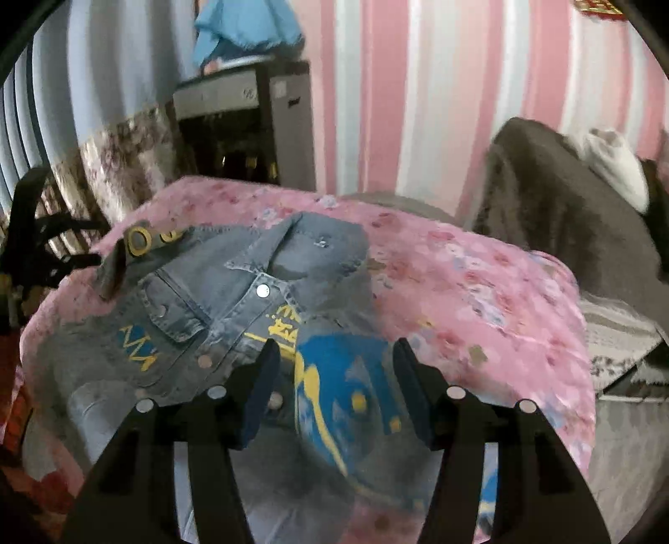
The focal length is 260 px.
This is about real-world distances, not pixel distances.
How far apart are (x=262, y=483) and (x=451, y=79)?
0.95 metres

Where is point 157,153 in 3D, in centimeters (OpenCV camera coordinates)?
(-62.7, -43.1, 67.6)

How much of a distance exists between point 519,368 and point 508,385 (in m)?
0.03

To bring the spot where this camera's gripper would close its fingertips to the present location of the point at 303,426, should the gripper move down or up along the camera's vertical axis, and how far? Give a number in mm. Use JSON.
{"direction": "down", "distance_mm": 68}

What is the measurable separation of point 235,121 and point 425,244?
1.924 ft

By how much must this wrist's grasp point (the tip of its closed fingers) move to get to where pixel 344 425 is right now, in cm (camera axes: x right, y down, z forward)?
(0.5, 5.9, 1.5)

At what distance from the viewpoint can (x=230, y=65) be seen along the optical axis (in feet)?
1.60

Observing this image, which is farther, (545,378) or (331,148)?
(331,148)

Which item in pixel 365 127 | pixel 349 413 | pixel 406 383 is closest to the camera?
pixel 406 383

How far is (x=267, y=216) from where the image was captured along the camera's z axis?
0.46 m

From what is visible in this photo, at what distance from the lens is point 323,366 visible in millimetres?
174

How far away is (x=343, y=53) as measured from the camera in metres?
0.60

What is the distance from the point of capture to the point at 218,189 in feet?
1.82

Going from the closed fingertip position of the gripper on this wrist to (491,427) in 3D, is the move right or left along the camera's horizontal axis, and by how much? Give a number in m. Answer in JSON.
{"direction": "right", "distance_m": 0.048}

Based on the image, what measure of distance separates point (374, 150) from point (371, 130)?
7.7 centimetres

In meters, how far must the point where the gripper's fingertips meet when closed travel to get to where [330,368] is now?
0.05

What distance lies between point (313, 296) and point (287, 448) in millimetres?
173

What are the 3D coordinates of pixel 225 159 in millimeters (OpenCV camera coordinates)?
(-367, -388, 746)

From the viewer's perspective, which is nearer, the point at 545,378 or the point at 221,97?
the point at 545,378

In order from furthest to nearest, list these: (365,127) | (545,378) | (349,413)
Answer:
(365,127) > (545,378) > (349,413)

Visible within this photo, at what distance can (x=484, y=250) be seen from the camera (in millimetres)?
381

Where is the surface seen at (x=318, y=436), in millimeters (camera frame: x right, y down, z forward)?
(-11, 106, 146)

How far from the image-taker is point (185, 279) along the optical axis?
0.32 m

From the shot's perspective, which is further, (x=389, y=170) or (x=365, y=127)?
(x=389, y=170)

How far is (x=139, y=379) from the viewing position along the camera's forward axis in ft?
0.72

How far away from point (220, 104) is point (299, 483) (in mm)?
800

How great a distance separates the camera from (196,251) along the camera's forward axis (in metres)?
0.36
